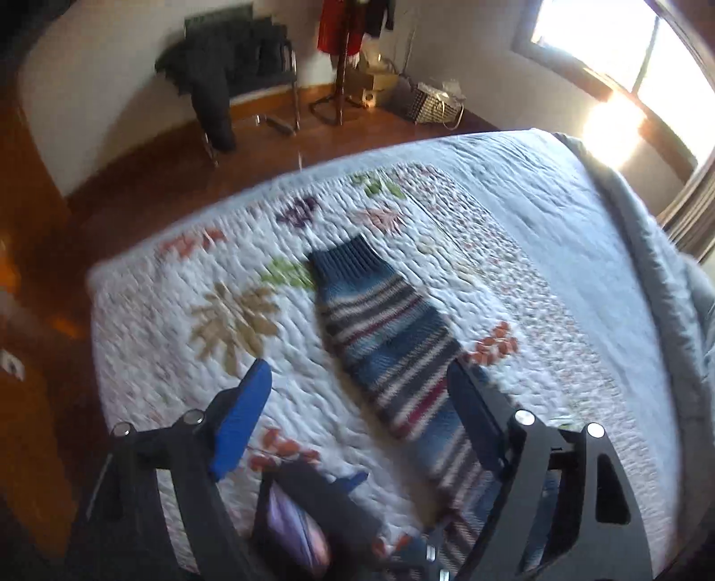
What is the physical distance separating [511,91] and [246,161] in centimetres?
177.5

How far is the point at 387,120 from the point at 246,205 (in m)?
1.683

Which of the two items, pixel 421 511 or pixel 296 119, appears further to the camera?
pixel 296 119

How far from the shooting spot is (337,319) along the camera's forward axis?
34.0 centimetres

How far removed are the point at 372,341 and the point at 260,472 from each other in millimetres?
208

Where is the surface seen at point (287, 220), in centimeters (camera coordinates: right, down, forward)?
(-12.0, -12.2, 43.7)

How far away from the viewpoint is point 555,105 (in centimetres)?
106.2

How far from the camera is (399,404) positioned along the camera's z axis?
29.1 cm

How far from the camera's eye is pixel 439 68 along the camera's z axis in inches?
60.51

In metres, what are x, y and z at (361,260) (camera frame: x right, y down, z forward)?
(0.003, -0.048, 0.402)

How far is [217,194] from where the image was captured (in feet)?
3.903

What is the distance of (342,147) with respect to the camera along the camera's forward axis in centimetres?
144.9

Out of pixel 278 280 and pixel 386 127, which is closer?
pixel 278 280

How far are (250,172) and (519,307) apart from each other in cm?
139.4

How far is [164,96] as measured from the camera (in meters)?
1.062

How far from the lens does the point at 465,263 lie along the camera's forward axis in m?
0.433

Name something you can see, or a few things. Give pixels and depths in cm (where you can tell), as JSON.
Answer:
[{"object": "bright window", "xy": [626, 45]}, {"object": "coat stand", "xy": [341, 83], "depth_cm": 142.8}, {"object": "garment", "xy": [384, 340], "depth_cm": 33.3}, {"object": "bedspread", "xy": [559, 250], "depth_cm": 51.3}, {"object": "wooden floor", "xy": [148, 179], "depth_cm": 126.1}, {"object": "grey blanket", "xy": [662, 277]}]
